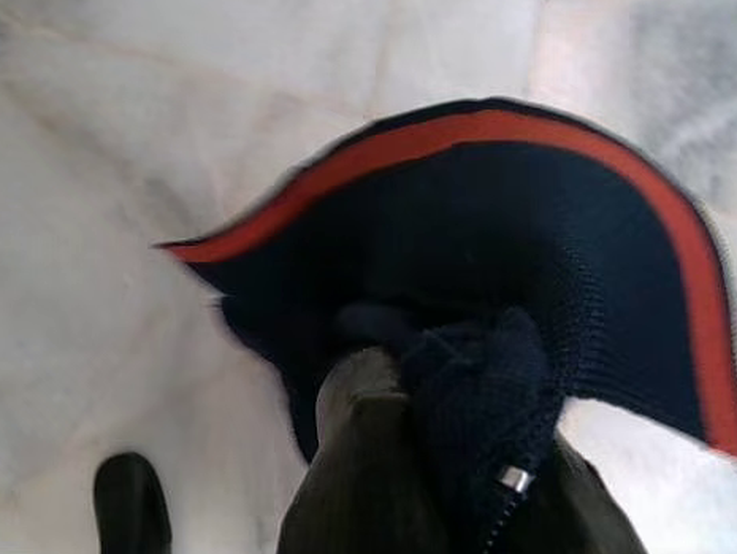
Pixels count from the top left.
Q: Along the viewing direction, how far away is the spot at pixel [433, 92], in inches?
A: About 26.2in.
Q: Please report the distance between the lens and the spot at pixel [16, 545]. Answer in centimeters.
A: The depth is 64.0cm.
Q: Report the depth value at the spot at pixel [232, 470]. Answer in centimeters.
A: 63.5cm or so.
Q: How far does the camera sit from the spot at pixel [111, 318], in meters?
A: Maybe 0.648m.
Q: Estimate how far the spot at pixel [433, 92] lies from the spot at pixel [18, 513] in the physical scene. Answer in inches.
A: Just about 24.5in.
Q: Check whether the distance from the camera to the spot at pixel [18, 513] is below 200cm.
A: Yep.
